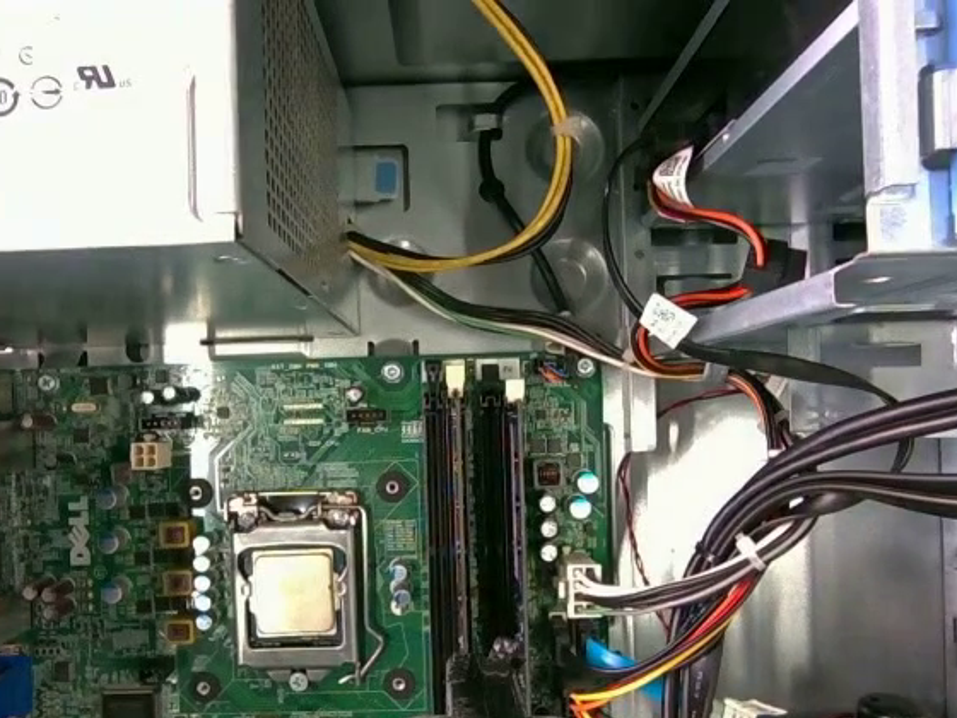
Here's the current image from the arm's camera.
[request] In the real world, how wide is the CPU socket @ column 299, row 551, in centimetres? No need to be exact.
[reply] Roughly 5 centimetres.
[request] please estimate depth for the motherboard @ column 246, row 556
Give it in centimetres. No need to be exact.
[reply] Roughly 26 centimetres.
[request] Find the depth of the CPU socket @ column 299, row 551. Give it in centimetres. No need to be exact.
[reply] Roughly 25 centimetres.
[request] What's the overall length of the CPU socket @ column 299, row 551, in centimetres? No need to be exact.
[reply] Roughly 7 centimetres.
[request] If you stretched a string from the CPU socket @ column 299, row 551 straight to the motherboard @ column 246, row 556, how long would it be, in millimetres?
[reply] Roughly 20 millimetres.
